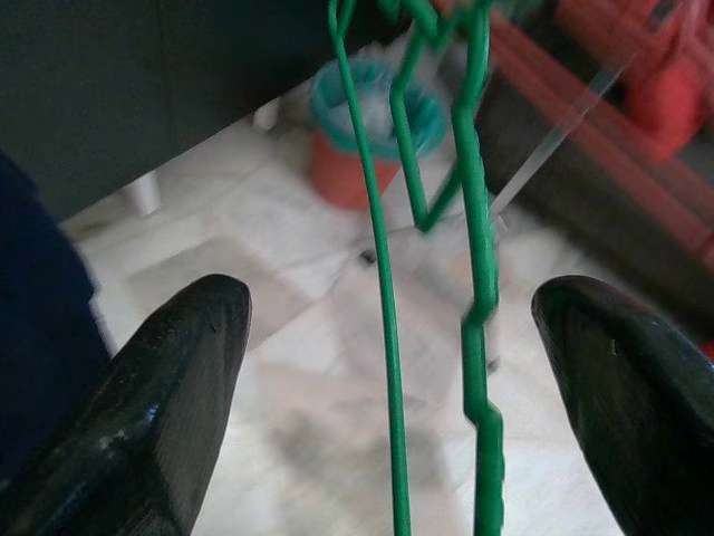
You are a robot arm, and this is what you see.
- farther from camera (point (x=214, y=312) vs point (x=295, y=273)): point (x=295, y=273)
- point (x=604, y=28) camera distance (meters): 0.836
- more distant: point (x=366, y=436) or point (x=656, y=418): point (x=366, y=436)
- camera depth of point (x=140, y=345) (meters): 0.067
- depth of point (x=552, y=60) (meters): 0.943
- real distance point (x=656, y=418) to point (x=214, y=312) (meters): 0.069
